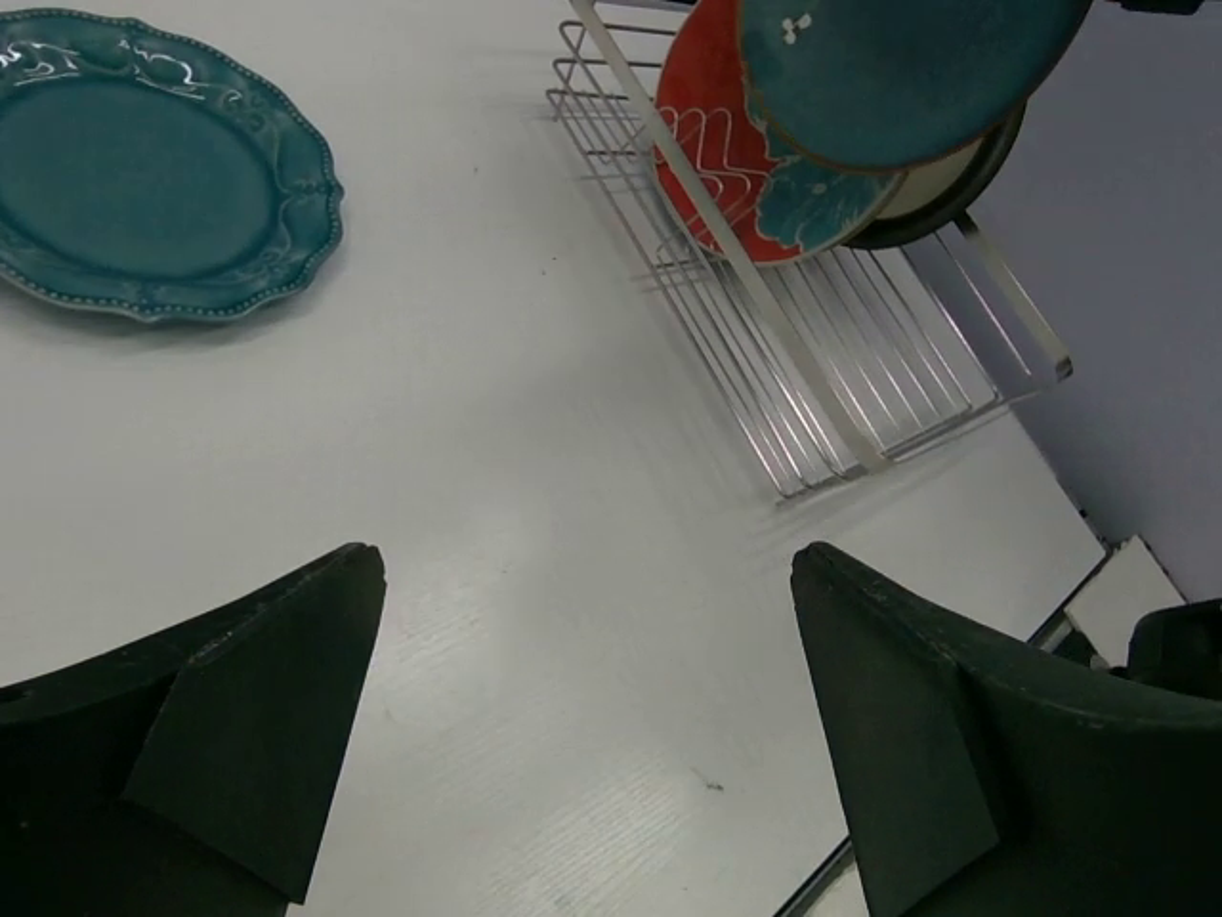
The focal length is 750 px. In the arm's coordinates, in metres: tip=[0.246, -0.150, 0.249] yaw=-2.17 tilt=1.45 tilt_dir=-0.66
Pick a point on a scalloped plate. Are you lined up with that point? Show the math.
Scalloped plate: pixel (172, 190)
Spot straight below the gripper: (361, 755)
Gap right in the picture ≈ -0.150 m
Gap up in the picture ≈ 0.275 m
Picture right, in the arm's axes = (cos(yaw), sin(yaw)) = (cos(-2.17), sin(-2.17)) = (-0.564, -0.826)
Picture up, in the arm's axes = (-sin(yaw), cos(yaw)) = (0.826, -0.564)
Move = gap right × picture right + gap up × picture up = -0.150 × (-0.564, -0.826) + 0.275 × (0.826, -0.564) = (0.312, -0.031) m
Goal = tip + move = (0.246, -0.150) + (0.312, -0.031) = (0.558, -0.181) m
Distance to move = √(0.312² + (-0.031)²) = 0.314 m
Lined up (within 0.02 m)? 0.314 ≥ 0.02, so no
